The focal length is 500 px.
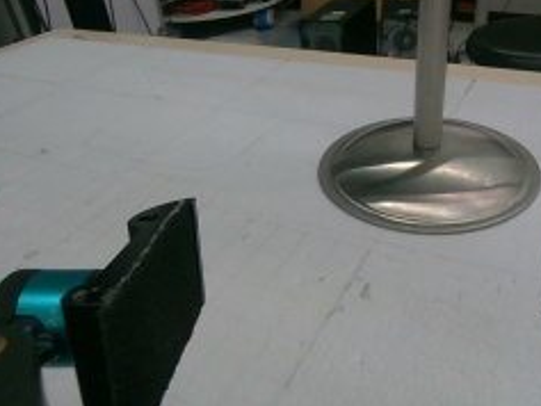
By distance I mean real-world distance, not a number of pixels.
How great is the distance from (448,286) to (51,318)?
0.680 ft

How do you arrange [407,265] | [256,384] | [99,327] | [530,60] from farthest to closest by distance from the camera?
[530,60] > [407,265] > [256,384] > [99,327]

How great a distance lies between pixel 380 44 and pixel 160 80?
4.962 feet

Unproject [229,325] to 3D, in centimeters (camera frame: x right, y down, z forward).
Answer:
(-1.9, 5.9, 24.1)

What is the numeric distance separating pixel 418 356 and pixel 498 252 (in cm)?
8.5

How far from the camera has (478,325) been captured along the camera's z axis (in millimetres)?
219

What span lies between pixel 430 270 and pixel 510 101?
229 mm

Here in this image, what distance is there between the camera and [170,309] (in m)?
0.089

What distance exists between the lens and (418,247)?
26.7 cm

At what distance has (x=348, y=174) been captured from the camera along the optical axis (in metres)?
0.328

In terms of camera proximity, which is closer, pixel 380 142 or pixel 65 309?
pixel 65 309

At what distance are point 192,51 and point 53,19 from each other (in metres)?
1.058

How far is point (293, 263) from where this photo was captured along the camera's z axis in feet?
0.889

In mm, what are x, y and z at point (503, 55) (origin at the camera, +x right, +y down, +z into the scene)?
(530, -336, 1080)

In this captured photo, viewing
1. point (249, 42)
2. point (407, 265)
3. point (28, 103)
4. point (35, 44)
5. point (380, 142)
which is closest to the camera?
point (407, 265)

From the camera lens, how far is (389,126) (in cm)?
37.8

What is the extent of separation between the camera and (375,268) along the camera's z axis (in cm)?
26.0

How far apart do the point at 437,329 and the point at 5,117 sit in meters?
0.455

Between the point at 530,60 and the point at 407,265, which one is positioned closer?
the point at 407,265

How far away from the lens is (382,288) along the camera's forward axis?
0.809ft

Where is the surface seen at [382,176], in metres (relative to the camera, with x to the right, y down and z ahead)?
(0.073, -0.017, 0.318)

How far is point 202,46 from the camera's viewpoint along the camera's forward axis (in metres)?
0.624
